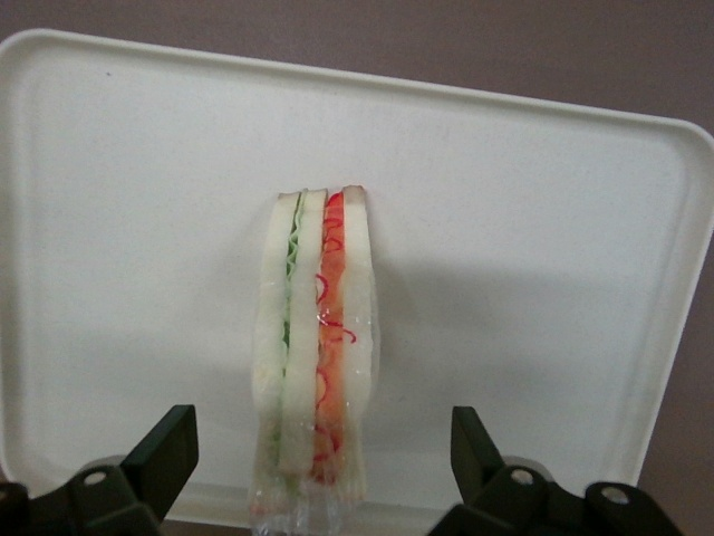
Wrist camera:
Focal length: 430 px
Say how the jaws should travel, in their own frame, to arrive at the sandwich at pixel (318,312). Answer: 0.5 centimeters to the left, 3.2 centimeters up, 2.6 centimeters forward
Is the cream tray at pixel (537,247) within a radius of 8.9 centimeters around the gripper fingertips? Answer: nope
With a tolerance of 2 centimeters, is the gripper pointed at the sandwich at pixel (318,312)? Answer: nope
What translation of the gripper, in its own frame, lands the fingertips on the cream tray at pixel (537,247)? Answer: 11.0 centimeters to the right, 5.4 centimeters up, 8.4 centimeters forward
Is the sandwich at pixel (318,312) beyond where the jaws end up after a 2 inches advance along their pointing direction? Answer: nope
